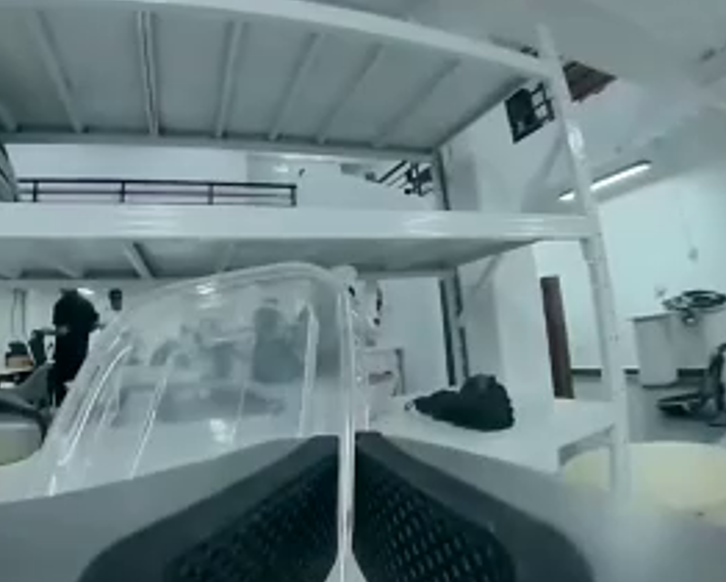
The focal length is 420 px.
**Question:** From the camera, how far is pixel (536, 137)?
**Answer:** 165.5 inches

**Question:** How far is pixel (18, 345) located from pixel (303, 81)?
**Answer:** 215.7 inches

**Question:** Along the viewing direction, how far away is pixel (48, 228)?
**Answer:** 19.3 inches

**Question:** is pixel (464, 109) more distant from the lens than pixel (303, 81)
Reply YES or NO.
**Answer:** YES

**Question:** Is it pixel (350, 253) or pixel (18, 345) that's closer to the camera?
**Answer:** pixel (350, 253)

